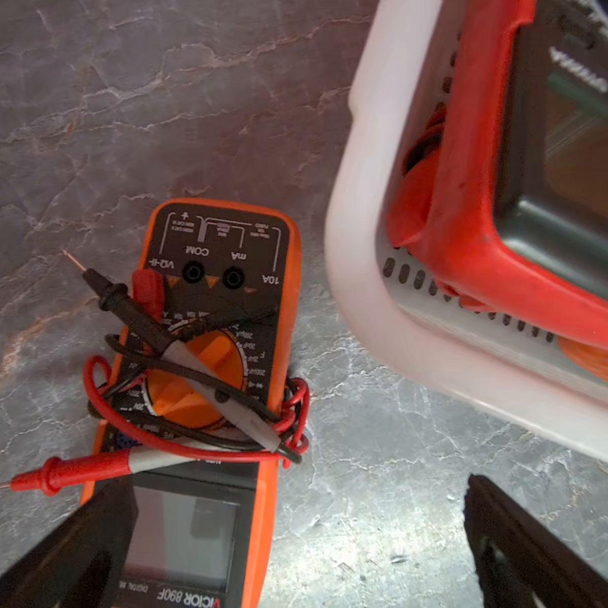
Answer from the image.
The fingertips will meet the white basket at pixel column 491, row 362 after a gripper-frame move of 5 centimeters right, 3 centimeters up and 1 centimeter forward.
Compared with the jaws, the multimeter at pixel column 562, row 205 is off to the right.
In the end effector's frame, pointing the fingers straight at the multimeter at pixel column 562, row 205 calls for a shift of 6 centimeters right and 7 centimeters up.
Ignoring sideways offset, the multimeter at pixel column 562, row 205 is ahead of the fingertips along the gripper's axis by 2 centimeters.
